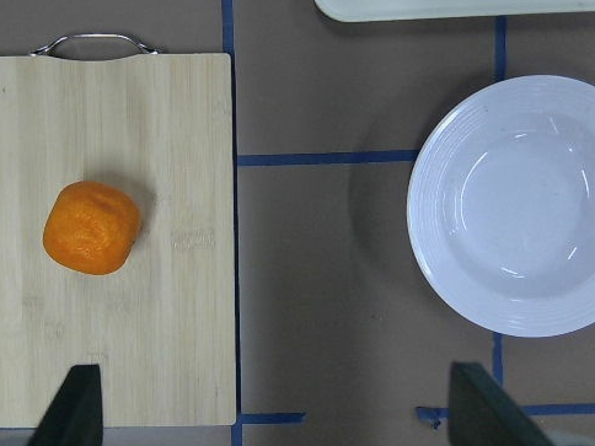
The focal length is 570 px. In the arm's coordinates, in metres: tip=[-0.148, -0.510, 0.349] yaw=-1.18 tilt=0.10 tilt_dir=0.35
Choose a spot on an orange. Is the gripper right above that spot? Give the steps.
Orange: pixel (90, 226)
Where the gripper would land: (241, 231)
Offset right in the image ≈ -0.117 m
Offset up in the image ≈ 0.016 m
Image right, in the arm's axes = (cos(yaw), sin(yaw)) = (cos(-1.18), sin(-1.18)) = (0.381, -0.925)
Image up, in the arm's axes = (-sin(yaw), cos(yaw)) = (0.925, 0.381)
Move = offset right · image right + offset up · image up = -0.117 · (0.381, -0.925) + 0.016 · (0.925, 0.381) = (-0.030, 0.114) m
New position = tip + move = (-0.148, -0.510) + (-0.030, 0.114) = (-0.178, -0.396) m
Length of the move = √((-0.030)² + 0.114²) = 0.118 m
Lined up (within 0.02 m)? 0.118 ≥ 0.02, so no
